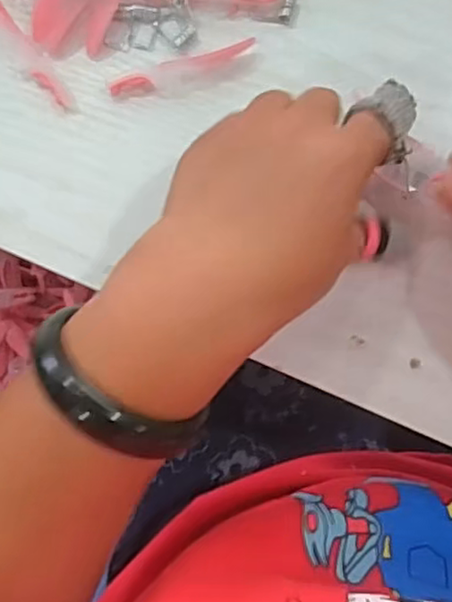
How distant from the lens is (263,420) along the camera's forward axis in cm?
46.9

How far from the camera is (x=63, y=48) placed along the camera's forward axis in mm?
336

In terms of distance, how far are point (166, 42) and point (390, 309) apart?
18.2 cm

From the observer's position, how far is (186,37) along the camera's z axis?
331 mm

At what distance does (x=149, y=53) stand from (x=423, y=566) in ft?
0.966

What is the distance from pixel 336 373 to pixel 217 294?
10.7cm

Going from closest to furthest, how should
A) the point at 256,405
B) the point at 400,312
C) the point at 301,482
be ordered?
the point at 400,312, the point at 301,482, the point at 256,405

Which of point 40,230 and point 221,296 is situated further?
point 40,230

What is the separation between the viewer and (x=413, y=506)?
34.7 centimetres

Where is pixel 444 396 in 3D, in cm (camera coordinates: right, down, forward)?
(10.1, 4.4, 30.4)

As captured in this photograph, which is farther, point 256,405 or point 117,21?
point 256,405

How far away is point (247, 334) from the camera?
0.235 metres

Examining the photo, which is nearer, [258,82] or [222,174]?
[222,174]

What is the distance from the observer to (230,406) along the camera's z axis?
466 millimetres

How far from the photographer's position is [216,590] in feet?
0.853

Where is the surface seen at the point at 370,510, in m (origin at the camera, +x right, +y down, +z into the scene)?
(0.074, 0.107, 0.339)

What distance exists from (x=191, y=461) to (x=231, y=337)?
0.253 metres

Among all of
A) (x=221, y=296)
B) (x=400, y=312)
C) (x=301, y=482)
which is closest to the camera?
(x=221, y=296)

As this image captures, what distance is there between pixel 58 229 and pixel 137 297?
0.128m

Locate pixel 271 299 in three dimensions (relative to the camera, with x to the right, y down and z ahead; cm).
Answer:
(1.7, -0.1, 23.6)

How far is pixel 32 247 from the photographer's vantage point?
0.329 metres

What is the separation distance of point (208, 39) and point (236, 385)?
0.241m

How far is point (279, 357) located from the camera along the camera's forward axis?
313mm
